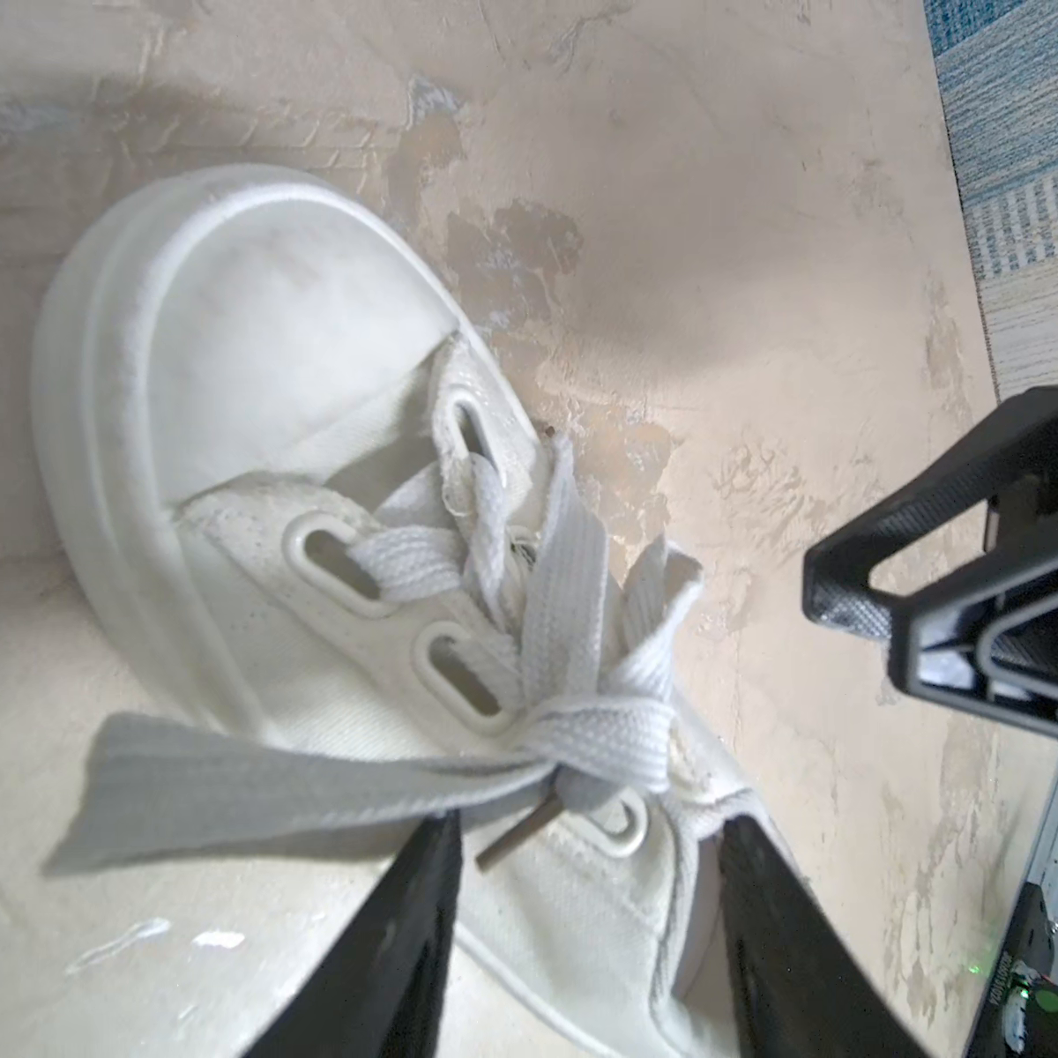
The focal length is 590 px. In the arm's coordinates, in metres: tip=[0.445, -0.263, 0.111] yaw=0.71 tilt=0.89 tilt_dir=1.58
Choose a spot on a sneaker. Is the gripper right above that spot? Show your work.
Sneaker: pixel (333, 538)
Where the gripper would land: (529, 827)
Error right in the picture ≈ -0.031 m
Error up in the picture ≈ 0.049 m
Picture right, in the arm's axes = (cos(yaw), sin(yaw)) = (cos(0.71), sin(0.71)) = (0.758, 0.652)
Picture up, in the arm's axes = (-sin(yaw), cos(yaw)) = (-0.652, 0.758)
Move = error right · picture right + error up · picture up = -0.031 · (0.758, 0.652) + 0.049 · (-0.652, 0.758) = (-0.055, 0.017) m
Goal = tip + move = (0.445, -0.263) + (-0.055, 0.017) = (0.390, -0.246) m
Length of the move = √((-0.055)² + 0.017²) = 0.058 m
Lined up (within 0.02 m)? 0.058 ≥ 0.02, so no
